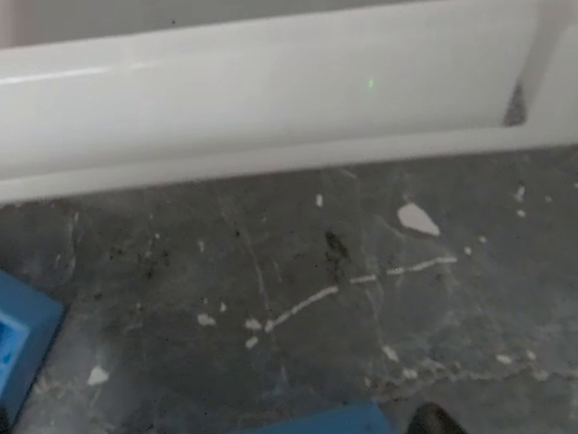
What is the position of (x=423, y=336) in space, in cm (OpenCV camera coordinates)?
(2.7, 2.3, 12.8)

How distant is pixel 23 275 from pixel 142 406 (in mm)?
38

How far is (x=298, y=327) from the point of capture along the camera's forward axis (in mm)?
126

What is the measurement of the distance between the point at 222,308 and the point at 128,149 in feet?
0.163

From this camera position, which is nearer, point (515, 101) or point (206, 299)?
point (515, 101)

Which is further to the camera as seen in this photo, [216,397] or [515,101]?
[216,397]

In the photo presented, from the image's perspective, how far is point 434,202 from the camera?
4.99 inches

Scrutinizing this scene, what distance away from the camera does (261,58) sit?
79mm

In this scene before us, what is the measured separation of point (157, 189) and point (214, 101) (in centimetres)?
4.5

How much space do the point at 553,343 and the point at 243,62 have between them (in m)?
0.092

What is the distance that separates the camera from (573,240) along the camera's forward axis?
0.424ft

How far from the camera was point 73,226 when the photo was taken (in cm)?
12.0

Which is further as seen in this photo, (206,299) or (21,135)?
(206,299)

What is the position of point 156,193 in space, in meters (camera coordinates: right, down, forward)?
(-0.031, -0.005, 0.122)

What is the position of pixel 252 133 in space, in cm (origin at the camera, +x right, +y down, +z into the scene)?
(-0.6, -1.3, 8.7)

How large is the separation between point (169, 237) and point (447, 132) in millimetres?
63

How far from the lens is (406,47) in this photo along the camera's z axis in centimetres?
8.2

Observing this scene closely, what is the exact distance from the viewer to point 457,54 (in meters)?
0.084

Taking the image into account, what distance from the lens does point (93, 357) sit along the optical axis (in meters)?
0.123

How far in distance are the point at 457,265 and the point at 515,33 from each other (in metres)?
0.057

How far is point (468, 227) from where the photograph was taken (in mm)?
127
